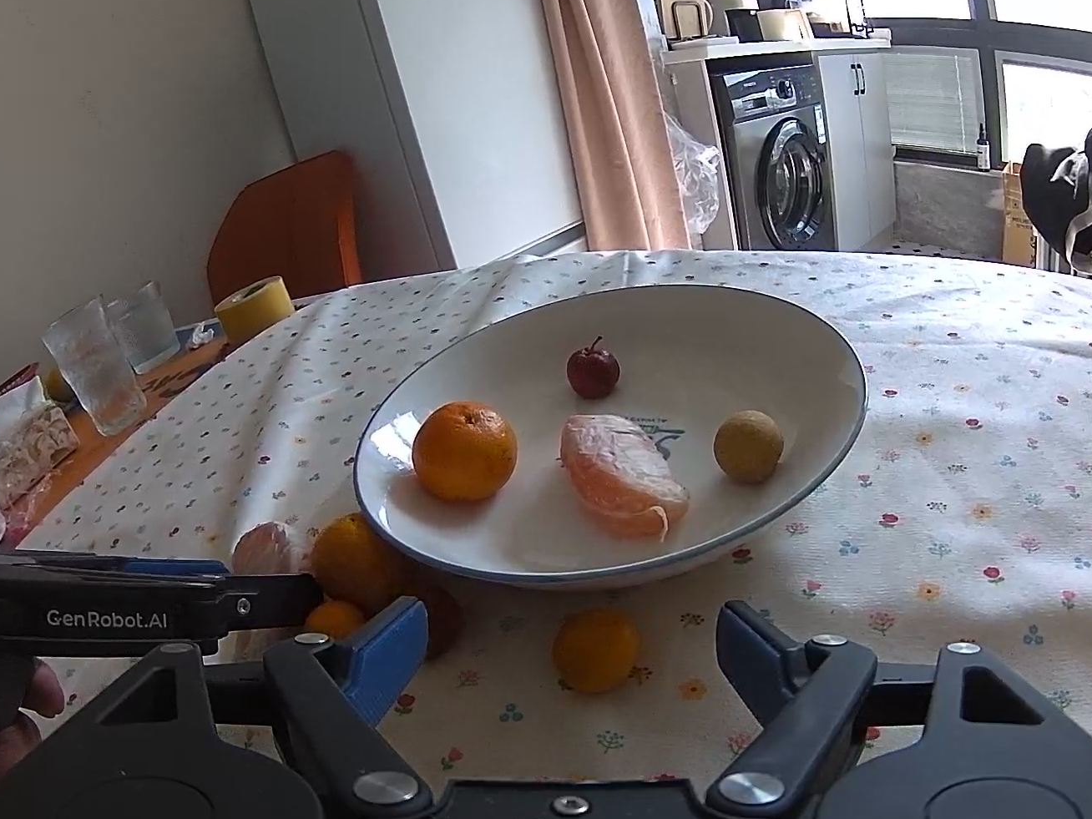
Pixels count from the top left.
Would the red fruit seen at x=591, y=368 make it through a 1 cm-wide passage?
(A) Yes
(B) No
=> B
